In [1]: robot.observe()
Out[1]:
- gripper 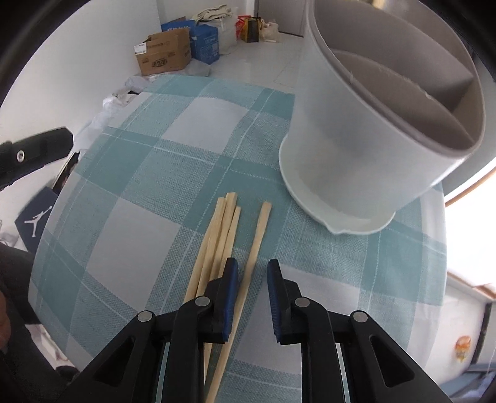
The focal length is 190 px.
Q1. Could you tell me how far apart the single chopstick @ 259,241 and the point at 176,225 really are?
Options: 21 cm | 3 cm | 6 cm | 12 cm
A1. 6 cm

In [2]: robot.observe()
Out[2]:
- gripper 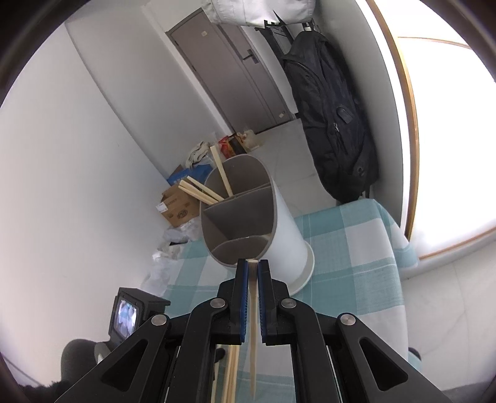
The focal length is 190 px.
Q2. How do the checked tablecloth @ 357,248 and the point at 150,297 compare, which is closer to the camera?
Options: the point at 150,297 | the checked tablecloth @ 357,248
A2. the point at 150,297

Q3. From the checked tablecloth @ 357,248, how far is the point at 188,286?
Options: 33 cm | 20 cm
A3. 33 cm

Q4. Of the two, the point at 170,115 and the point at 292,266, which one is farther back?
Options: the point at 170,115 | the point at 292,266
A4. the point at 170,115

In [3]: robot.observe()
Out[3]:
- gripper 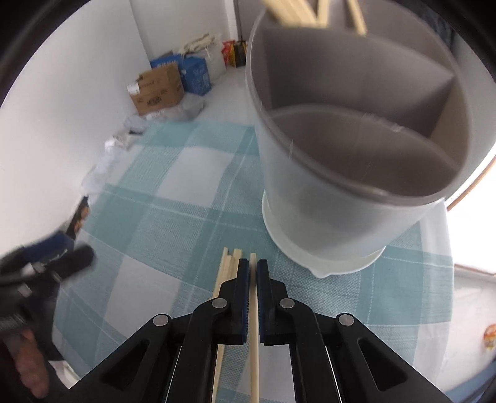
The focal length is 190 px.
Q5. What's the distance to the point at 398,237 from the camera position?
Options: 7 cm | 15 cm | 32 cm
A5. 15 cm

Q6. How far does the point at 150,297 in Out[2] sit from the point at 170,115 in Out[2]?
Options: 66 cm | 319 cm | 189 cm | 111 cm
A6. 189 cm

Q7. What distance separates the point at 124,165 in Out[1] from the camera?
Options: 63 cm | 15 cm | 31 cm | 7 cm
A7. 15 cm

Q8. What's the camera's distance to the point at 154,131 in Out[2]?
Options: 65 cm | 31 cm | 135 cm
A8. 135 cm

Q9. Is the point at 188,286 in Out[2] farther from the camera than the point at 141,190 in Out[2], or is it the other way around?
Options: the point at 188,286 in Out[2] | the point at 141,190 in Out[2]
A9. the point at 141,190 in Out[2]

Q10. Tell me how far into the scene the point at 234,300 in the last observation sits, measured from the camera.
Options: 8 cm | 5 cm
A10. 8 cm

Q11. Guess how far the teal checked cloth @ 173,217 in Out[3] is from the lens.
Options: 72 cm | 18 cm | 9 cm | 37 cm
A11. 18 cm

